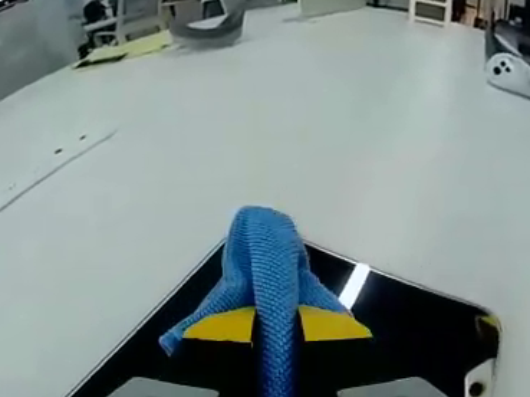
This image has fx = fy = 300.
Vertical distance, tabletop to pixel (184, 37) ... 3 cm
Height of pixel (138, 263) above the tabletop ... 0 cm
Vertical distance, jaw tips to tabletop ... 2 cm
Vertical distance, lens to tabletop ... 13 cm
